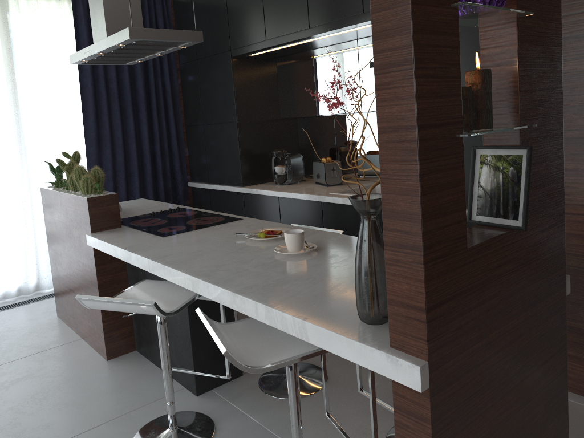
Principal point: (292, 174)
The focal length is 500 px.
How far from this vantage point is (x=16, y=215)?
4.21m

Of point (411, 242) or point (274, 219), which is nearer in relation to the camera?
point (411, 242)

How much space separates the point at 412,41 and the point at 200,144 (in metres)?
3.94

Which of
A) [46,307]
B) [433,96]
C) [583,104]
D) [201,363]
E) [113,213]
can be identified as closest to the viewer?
[433,96]

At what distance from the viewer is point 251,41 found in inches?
157

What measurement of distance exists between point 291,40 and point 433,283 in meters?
2.80

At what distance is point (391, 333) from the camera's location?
119 centimetres

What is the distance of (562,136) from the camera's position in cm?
152

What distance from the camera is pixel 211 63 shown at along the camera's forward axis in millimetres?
4486

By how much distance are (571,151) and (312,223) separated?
1.93 metres

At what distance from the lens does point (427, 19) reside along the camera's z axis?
1071 mm

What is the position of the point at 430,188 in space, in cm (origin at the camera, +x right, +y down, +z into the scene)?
(30, 3, 110)

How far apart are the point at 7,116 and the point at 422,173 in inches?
160

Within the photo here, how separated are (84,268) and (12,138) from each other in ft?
5.77

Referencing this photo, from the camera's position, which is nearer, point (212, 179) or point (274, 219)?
point (274, 219)

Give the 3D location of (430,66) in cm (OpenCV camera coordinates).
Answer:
(30, -23, 108)

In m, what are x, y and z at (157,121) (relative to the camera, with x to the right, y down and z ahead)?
(-1.29, -0.50, 4.84)

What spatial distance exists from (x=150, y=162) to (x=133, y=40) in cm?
222

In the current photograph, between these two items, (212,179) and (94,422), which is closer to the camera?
(94,422)

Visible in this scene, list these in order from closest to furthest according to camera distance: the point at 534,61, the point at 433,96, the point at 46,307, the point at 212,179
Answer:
1. the point at 433,96
2. the point at 534,61
3. the point at 46,307
4. the point at 212,179

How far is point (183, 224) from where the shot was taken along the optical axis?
2867 mm

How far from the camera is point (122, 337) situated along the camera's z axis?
9.79ft

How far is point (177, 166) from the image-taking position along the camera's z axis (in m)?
5.03
